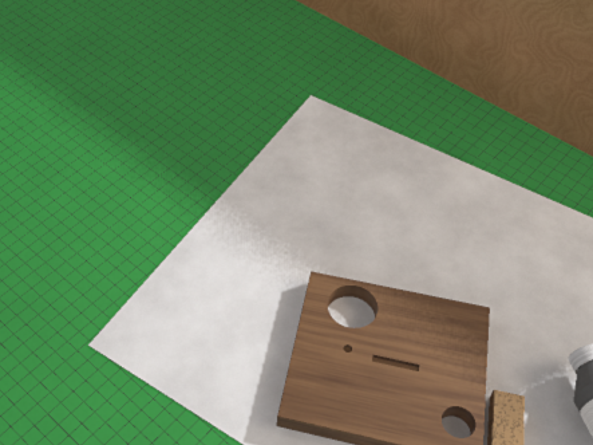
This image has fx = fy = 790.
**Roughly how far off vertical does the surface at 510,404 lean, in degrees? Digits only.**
90

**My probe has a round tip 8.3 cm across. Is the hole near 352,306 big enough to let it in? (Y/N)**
N.

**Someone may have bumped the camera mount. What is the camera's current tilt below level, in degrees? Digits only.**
51

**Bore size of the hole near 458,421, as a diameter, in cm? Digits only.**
2.8

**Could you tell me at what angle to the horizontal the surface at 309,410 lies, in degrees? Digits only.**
0

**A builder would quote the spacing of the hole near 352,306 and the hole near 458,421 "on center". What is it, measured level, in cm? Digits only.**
13.4

